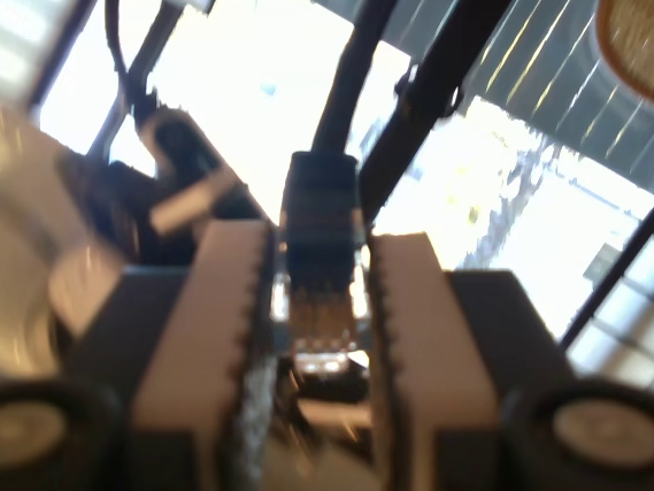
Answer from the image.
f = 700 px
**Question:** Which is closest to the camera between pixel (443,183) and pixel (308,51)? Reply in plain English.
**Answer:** Pixel (308,51) is closest.

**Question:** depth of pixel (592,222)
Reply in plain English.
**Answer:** Pixel (592,222) sits about 259 cm away.

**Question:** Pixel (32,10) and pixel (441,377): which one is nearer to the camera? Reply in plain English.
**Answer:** That's pixel (441,377).

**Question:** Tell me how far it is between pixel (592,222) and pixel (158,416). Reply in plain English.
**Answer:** It's about 271 cm.

